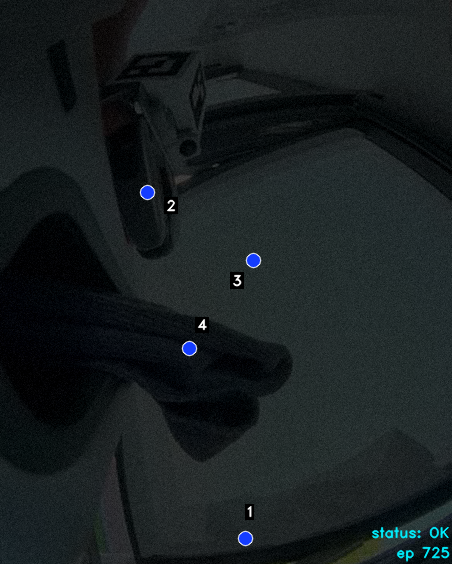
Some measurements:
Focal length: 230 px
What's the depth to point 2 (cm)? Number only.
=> 14.4
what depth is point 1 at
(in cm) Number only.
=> 15.6
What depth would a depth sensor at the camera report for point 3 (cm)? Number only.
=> 46.8
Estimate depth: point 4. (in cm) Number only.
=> 8.2
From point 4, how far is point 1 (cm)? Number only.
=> 25.6
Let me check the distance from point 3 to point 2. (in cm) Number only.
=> 34.0
